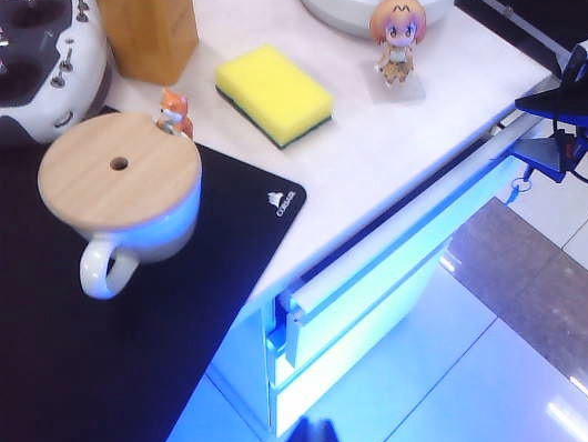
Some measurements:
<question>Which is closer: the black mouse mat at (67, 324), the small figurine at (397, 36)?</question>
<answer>Going with the black mouse mat.</answer>
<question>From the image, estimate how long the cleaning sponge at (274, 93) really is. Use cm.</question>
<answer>I make the cleaning sponge at (274, 93) about 10.4 centimeters.</answer>
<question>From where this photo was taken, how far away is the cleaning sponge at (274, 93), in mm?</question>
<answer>Its depth is about 483 millimeters.</answer>
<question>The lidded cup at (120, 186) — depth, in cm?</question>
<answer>34.2 centimeters or so.</answer>
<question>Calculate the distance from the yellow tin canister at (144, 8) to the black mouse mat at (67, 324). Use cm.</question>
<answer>Best guess: 27.1 centimeters.</answer>
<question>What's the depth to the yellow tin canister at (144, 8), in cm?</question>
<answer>Roughly 43.9 centimeters.</answer>
